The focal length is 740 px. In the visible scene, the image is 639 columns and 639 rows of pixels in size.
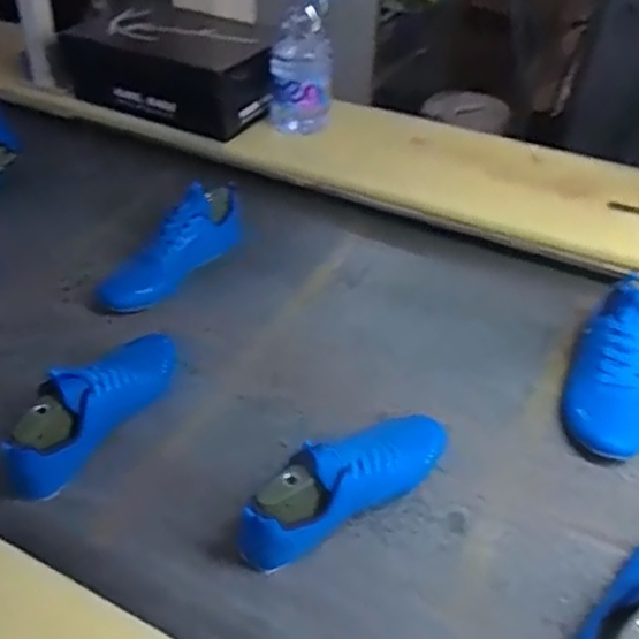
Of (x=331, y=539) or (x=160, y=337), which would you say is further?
(x=160, y=337)

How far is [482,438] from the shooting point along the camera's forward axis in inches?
34.10

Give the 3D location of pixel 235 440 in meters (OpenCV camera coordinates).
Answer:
(-0.096, 0.138, 0.826)

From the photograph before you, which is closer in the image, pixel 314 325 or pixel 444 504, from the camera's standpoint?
pixel 444 504

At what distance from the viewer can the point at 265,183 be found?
1262mm

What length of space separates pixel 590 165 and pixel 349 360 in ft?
1.97

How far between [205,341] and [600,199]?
2.196 ft

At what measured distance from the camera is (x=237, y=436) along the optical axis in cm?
82.9

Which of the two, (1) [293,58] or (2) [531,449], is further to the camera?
(1) [293,58]

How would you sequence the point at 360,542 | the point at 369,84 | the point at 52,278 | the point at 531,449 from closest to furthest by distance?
the point at 360,542 < the point at 531,449 < the point at 52,278 < the point at 369,84

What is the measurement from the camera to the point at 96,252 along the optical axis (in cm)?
111.9

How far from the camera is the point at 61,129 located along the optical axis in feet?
4.41

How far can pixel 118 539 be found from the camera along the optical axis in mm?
722

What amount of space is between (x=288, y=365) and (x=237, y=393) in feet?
0.30

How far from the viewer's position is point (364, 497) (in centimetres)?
74.8

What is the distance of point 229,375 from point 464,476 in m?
0.30

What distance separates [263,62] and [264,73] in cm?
2.0

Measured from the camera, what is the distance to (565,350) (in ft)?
3.25

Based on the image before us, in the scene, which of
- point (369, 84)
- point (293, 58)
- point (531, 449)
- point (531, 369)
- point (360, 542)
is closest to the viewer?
point (360, 542)

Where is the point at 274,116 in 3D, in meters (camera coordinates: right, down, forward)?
(-0.081, -0.347, 1.317)

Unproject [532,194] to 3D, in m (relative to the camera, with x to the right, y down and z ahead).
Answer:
(0.344, -0.200, 1.260)

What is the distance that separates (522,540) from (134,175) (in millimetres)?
920

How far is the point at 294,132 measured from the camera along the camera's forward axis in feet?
4.44
